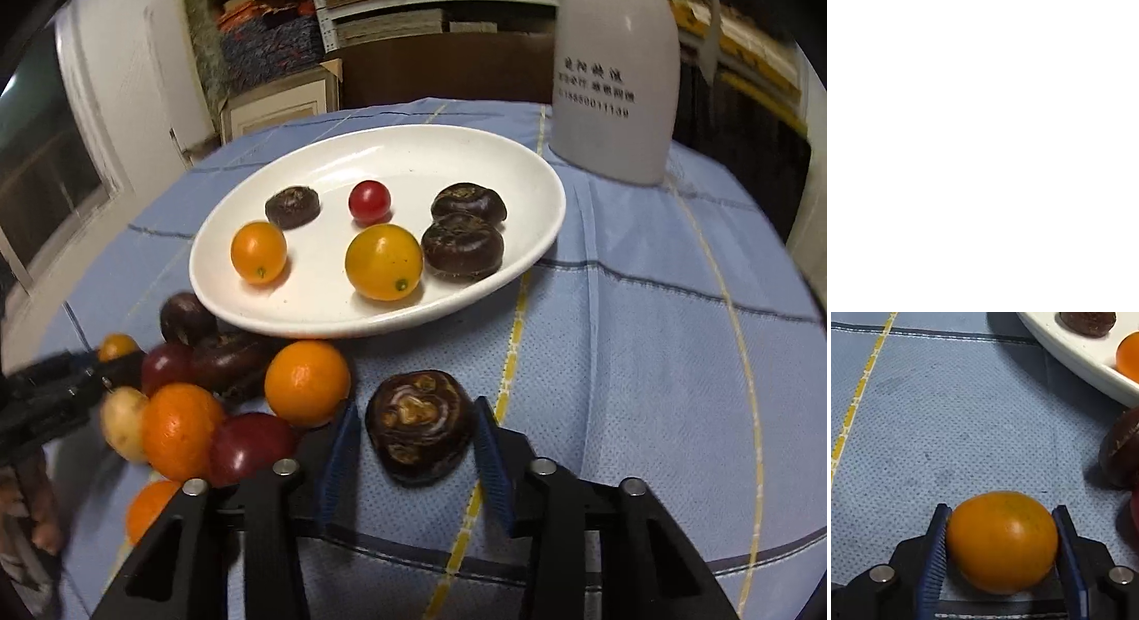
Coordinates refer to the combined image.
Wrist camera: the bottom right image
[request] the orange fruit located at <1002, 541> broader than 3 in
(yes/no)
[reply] No.
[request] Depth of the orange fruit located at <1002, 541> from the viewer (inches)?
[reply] It's 3.7 in away.
